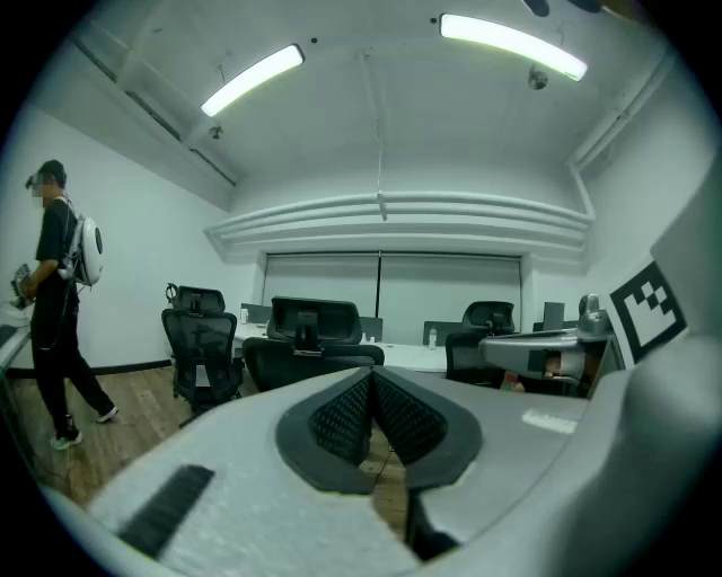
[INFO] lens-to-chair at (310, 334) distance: 0.48 metres
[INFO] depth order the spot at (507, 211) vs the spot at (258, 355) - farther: The spot at (507, 211)
